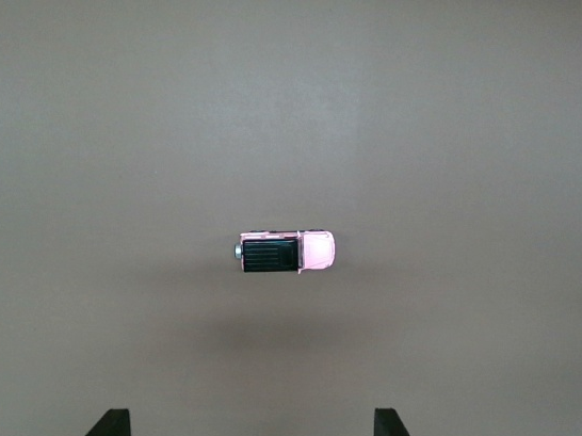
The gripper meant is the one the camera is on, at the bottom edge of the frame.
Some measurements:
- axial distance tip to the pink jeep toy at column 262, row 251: 15 inches
